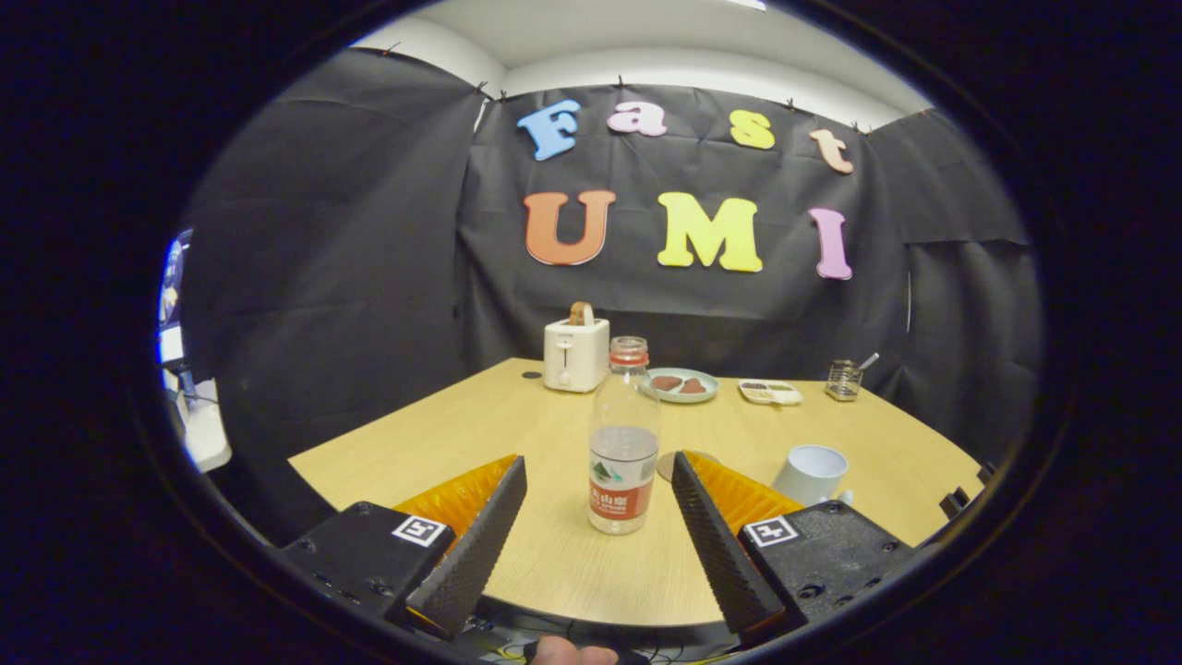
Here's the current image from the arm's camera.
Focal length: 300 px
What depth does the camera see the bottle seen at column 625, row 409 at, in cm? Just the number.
20.9
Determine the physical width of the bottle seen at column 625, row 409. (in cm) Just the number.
5.0
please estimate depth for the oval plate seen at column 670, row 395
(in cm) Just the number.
58.0
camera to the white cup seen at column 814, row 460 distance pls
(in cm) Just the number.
23.5
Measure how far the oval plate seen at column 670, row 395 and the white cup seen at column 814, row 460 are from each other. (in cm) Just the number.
35.6
